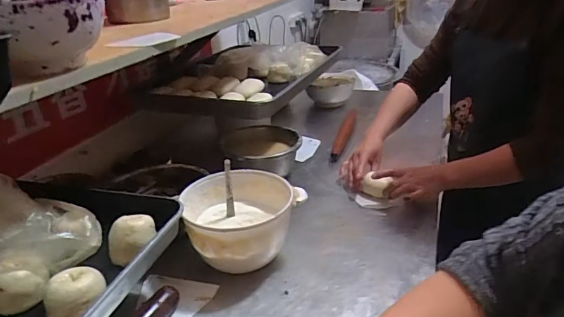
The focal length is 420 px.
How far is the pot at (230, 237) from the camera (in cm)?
72.0
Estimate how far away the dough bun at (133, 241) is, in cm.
58.9
